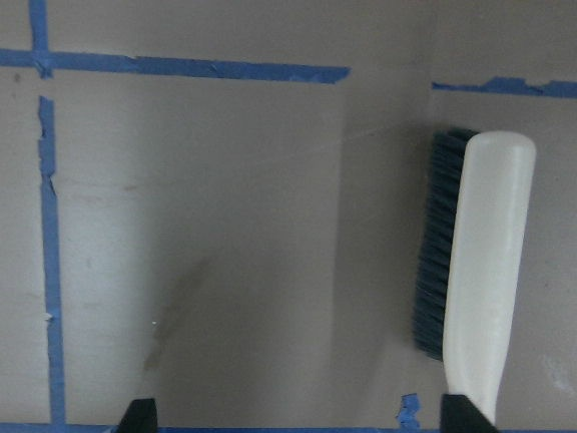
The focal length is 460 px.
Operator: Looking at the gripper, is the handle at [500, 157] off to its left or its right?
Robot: right
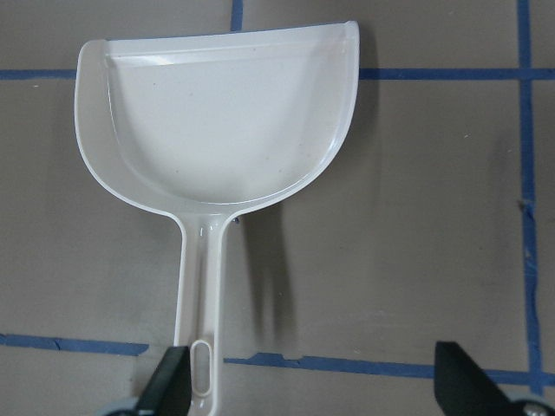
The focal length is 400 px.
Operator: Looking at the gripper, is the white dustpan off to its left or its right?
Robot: left
